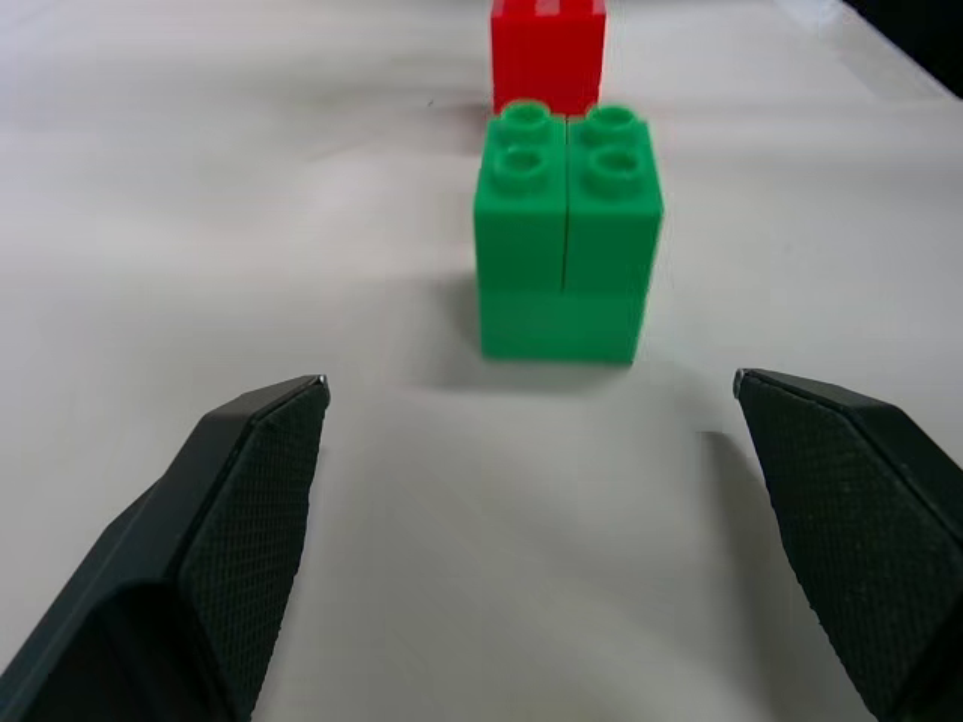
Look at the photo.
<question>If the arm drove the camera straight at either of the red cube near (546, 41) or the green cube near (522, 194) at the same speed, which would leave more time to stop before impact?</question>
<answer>the red cube</answer>
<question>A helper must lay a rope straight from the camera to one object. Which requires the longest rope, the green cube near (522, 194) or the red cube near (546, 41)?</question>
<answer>the red cube</answer>
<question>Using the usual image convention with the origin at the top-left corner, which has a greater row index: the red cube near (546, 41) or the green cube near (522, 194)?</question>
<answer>the green cube</answer>
